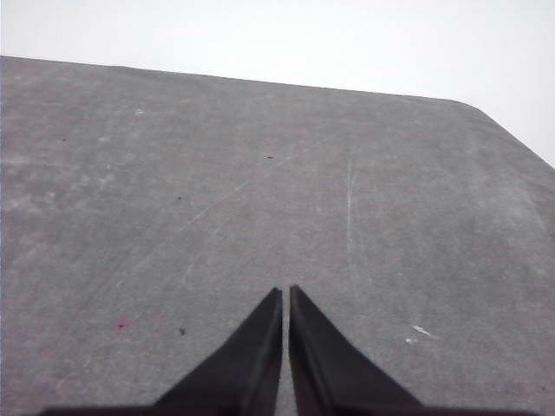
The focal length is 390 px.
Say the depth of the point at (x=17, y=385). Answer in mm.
204 mm
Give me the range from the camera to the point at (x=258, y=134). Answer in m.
0.503 m
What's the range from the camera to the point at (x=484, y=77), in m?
0.689 m
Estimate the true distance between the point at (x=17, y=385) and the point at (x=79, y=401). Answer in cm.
3.5 cm
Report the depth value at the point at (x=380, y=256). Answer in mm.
326 mm
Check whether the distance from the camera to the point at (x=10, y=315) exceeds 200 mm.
yes
